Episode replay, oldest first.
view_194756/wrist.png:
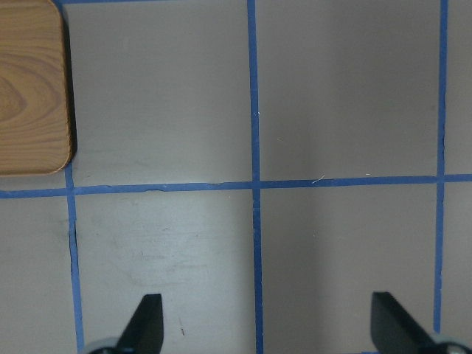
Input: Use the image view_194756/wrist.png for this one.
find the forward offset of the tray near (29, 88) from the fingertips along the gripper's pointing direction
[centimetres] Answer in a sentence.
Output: The axial distance from the jaws to the tray near (29, 88) is 28.4 cm.
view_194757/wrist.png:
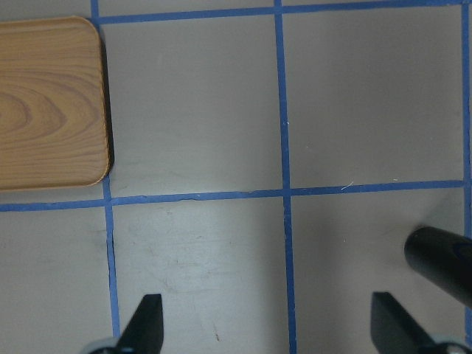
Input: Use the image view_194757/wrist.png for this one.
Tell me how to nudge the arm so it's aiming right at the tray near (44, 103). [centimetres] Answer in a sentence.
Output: In the wrist camera view, aligning the jaws with the tray near (44, 103) takes a move of 26.9 cm left and 12.5 cm up.
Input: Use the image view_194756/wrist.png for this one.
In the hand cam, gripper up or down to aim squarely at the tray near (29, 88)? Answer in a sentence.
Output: Aiming the end effector at the tray near (29, 88) requires, in the camera image, a move up.
